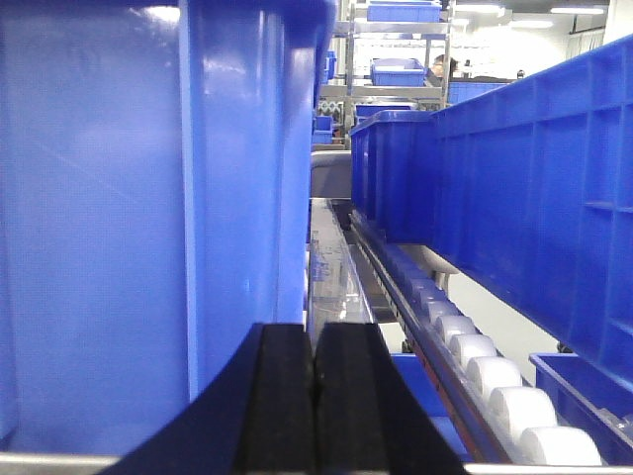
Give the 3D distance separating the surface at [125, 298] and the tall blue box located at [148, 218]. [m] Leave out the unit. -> 0.035
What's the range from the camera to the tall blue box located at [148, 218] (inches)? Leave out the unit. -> 7.2
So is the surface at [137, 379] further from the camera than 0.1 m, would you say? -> Yep.
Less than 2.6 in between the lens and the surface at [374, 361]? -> Nope.
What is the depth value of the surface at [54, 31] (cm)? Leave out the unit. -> 17.3
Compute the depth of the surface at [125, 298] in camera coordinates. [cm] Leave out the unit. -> 19.2
